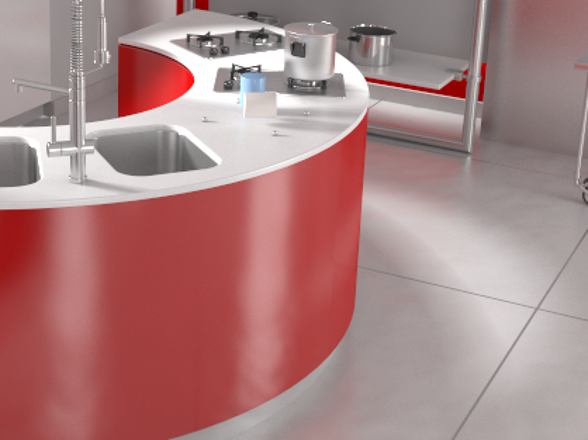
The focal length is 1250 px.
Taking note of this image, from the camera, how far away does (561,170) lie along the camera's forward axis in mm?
6243

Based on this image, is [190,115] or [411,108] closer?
[190,115]

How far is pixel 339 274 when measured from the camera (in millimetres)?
4134

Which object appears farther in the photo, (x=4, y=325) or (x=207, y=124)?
(x=207, y=124)

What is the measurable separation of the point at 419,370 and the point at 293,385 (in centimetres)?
54

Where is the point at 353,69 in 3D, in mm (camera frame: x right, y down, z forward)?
(220, -555, 4566)

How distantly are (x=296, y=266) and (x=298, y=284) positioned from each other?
0.07m

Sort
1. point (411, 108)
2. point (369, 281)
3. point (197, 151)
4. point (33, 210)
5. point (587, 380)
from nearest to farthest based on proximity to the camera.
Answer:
1. point (33, 210)
2. point (197, 151)
3. point (587, 380)
4. point (369, 281)
5. point (411, 108)

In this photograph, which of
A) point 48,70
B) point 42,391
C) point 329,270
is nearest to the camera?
point 42,391

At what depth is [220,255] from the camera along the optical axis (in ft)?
11.7

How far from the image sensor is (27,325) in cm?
339

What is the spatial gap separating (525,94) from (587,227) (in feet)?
3.66

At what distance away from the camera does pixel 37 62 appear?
6.42 metres

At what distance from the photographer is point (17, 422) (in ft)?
11.5

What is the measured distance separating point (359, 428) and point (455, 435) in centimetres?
30

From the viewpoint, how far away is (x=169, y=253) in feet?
11.4

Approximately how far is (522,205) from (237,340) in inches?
95.7

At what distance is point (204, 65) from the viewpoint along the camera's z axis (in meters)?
4.53

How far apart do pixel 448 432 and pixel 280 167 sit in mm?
1031

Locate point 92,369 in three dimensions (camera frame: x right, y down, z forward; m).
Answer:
(-0.56, 0.41, 3.50)

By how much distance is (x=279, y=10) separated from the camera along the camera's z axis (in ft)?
22.9

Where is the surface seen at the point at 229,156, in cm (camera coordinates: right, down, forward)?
(-19, -19, 364)
